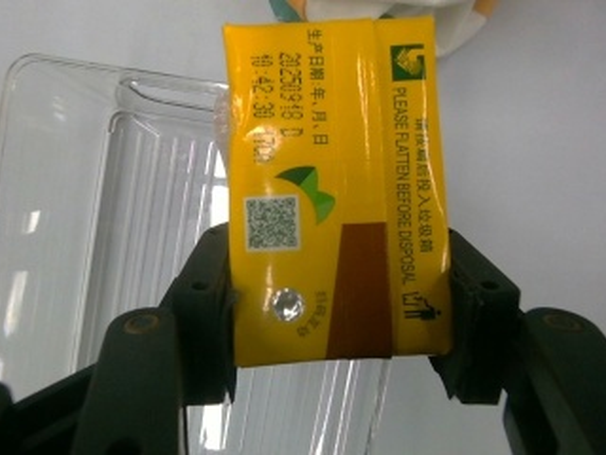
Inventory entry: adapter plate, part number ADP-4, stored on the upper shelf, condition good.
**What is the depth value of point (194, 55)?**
Looks like 0.221 meters.

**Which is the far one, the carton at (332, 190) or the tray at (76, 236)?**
The farther one is the tray.

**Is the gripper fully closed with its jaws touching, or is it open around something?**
Open around a yellow carton

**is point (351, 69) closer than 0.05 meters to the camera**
No

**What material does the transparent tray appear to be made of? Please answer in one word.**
Plastic

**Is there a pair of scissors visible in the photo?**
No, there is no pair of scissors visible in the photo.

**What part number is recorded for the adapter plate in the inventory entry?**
The part number recorded for the adapter plate is ADP-4.

